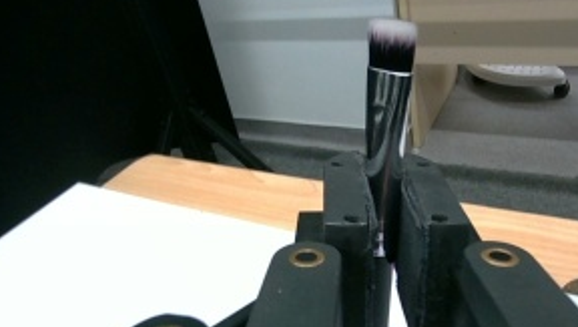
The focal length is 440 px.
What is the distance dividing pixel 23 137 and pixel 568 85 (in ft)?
6.051

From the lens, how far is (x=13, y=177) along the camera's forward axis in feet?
4.185

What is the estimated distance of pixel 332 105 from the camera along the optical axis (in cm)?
156.8

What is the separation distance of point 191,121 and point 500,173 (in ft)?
3.444

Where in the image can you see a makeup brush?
(388, 113)

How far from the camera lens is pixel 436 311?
7.9 centimetres

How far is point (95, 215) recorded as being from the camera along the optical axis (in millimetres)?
485

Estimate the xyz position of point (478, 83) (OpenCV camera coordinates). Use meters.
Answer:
(0.816, -0.345, 1.791)

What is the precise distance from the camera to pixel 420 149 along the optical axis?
149.1 cm

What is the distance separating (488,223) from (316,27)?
46.37 inches

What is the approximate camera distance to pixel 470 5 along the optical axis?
1164 mm

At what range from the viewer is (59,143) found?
136.4cm

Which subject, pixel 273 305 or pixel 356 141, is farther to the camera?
pixel 356 141

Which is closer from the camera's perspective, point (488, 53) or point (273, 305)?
point (273, 305)

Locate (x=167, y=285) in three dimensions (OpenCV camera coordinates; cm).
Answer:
(-9.8, 10.1, 37.0)

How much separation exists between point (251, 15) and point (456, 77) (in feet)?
2.988

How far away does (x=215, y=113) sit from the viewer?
1.568 meters

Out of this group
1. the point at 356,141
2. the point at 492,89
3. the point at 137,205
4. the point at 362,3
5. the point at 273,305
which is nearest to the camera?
the point at 273,305
